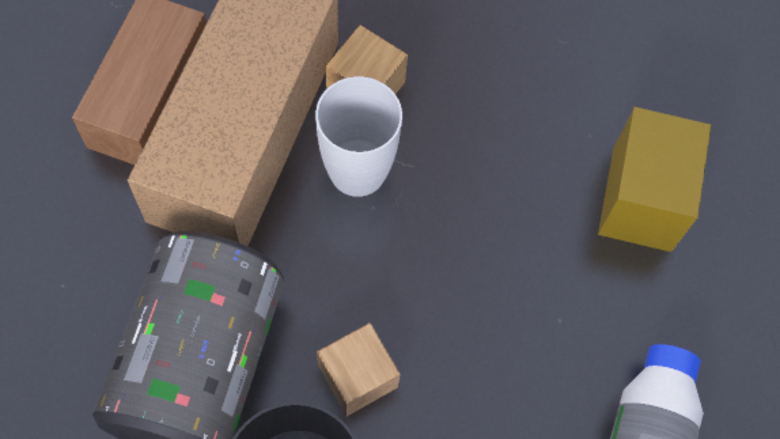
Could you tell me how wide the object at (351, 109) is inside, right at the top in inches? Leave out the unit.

1.8

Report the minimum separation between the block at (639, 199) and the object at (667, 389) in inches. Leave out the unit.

2.8

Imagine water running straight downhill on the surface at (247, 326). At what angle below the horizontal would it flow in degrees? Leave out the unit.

54

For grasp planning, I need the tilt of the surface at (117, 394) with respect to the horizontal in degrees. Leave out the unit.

37

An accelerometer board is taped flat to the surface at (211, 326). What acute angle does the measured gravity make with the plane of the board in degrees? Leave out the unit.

69

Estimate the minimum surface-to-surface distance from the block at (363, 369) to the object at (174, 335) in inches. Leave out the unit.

1.2

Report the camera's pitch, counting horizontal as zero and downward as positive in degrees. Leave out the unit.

68

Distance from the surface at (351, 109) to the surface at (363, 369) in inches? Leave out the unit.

6.2

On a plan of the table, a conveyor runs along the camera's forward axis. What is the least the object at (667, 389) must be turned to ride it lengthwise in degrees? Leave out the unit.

14

